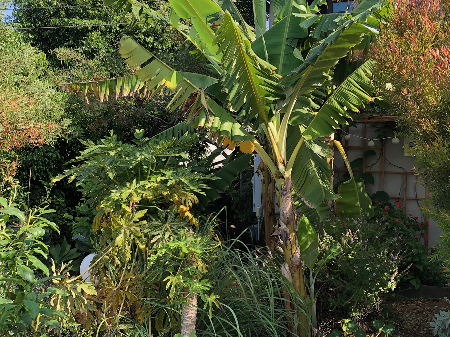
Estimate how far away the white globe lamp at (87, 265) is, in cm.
513.7
